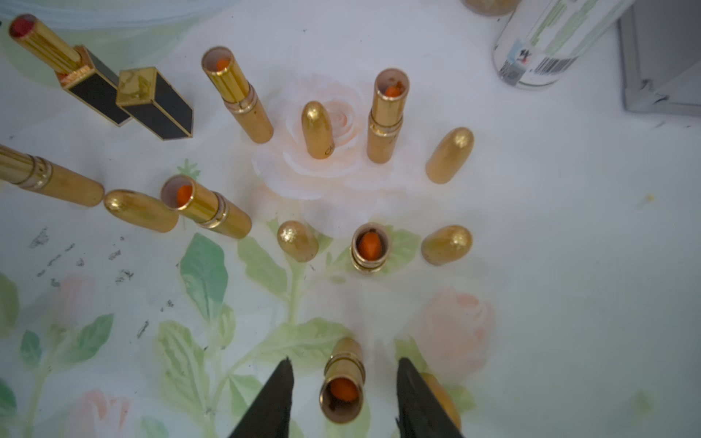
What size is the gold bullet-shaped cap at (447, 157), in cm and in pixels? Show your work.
Actual size: about 3.8 cm
Edge pixels: (432, 181), (468, 128)
Size in pixels = sqrt((468 - 432)^2 + (181 - 128)^2) = 64 px
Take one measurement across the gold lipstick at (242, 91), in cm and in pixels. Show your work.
Actual size: about 1.8 cm
Edge pixels: (224, 103), (252, 86)
Size in pixels = sqrt((252 - 224)^2 + (103 - 86)^2) = 33 px
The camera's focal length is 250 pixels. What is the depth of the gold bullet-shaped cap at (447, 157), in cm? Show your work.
Distance = focal length * actual size / size in pixels = 250 * 3.8 / 64 = 14.8 cm
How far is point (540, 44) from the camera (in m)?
0.148
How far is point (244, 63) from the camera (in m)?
0.191
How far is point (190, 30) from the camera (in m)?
0.200
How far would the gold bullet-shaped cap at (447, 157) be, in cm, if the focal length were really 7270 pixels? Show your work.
Distance = focal length * actual size / size in pixels = 7270 * 3.8 / 64 = 431.7 cm
